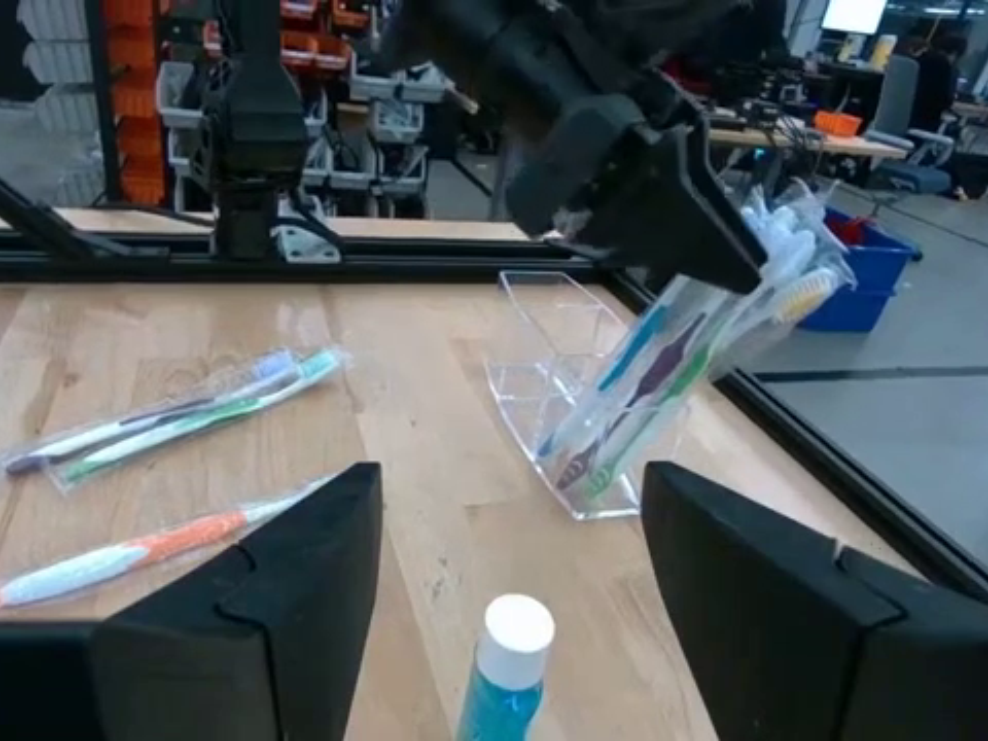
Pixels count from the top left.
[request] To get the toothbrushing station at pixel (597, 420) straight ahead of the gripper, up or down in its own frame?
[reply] down
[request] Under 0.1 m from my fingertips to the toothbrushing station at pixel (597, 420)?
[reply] no
